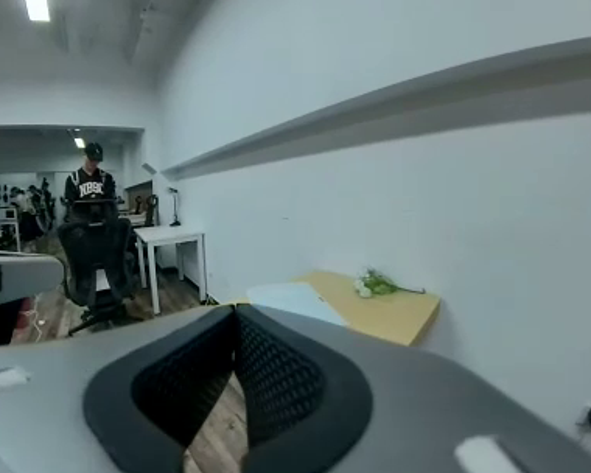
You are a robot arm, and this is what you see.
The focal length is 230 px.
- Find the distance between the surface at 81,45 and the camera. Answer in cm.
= 154.4
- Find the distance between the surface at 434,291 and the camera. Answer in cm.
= 87.5
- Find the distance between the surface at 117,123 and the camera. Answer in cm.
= 220.0
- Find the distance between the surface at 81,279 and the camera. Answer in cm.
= 124.6
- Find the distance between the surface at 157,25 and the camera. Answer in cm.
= 156.1
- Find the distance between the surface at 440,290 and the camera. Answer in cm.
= 85.9
